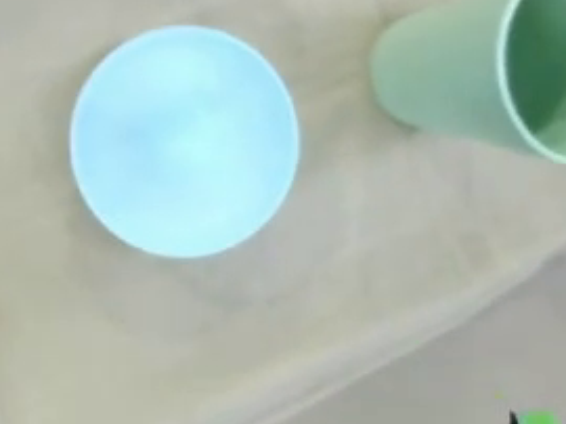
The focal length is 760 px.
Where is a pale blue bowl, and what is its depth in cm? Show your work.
Pixel: (183, 131)
Edge pixels: (184, 26), (184, 257)
Size in the image = 257 − 26 = 231 px
Physical size ≈ 11.8 cm
Depth = focal length × physical size ÷ size in the image = 760 × 11.8 ÷ 231 = 38.8 cm
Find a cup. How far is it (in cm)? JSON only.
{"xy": [541, 64], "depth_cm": 36.1}
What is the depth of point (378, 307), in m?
0.440
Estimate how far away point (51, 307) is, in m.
0.404
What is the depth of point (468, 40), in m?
0.309
